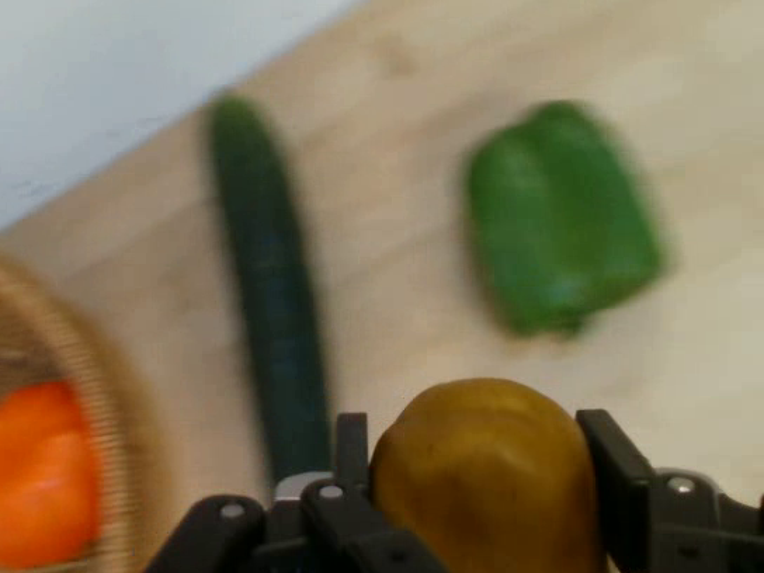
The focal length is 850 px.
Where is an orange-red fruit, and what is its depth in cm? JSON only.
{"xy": [23, 476], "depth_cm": 35.4}
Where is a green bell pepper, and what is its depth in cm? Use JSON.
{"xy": [561, 238], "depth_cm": 31.3}
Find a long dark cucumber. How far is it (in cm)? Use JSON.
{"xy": [273, 309], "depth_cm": 37.8}
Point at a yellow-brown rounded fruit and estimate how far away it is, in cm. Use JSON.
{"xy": [489, 479], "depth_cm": 15.2}
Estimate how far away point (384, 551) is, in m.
0.110
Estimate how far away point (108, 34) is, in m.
0.429
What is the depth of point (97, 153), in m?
0.462
